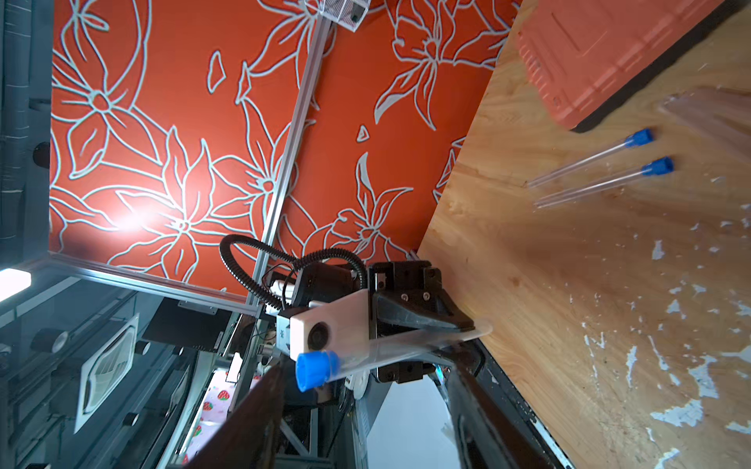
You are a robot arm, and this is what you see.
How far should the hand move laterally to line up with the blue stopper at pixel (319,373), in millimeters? 24 mm left
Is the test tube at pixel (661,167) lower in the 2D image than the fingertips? no
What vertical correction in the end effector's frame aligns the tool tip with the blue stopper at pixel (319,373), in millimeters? 28 mm down
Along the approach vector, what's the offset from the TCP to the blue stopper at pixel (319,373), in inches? roughly 0.9 in
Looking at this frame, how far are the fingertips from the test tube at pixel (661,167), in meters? roughly 0.375 m
